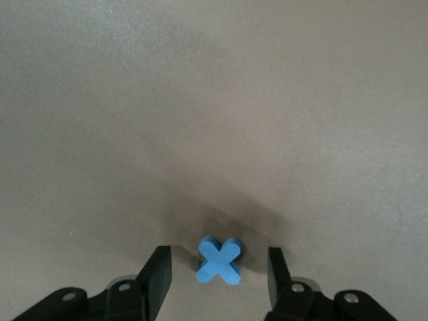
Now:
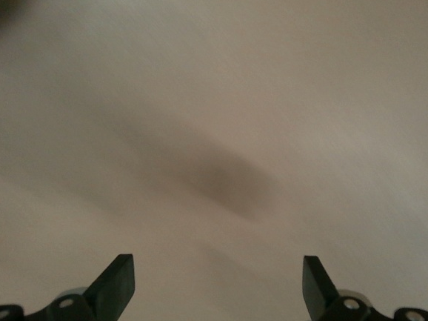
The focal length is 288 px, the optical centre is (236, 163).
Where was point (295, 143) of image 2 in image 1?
[257, 98]
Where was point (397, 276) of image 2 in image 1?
[409, 281]
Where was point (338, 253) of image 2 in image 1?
[326, 252]
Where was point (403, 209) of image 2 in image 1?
[411, 186]
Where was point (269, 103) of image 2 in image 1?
[217, 44]
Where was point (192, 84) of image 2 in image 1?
[112, 23]
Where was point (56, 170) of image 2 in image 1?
out of view
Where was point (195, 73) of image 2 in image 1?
[116, 8]
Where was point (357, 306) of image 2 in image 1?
on the gripper
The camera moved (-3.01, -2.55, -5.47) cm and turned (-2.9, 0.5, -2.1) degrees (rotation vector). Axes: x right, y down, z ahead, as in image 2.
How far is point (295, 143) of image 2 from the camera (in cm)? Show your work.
Match in image 1: (257, 98)
Lens distortion: small
Without the rotation = (257, 98) rotated by (2.9, -0.5, 2.1) degrees = (257, 83)
Shift in y = 83 − 143 = -60 px
Pixels from centre = 83 − 163 = -80 px
Depth = (focal length × move down − pixels from centre × move ahead) ÷ shift = (288 × (-2.55) − (-80) × (-5.47)) ÷ (-60) = (-734.4 − 437.6) ÷ (-60) = -1172 ÷ (-60) = 19.5 cm
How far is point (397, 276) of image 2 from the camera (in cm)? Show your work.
Match in image 1: (409, 281)
Lens distortion: small
Without the rotation = (409, 281) rotated by (2.9, -0.5, 2.1) degrees = (398, 270)
Shift in y = 270 − 276 = -6 px, too small to triangulate
Depth ≈ 21.7 cm
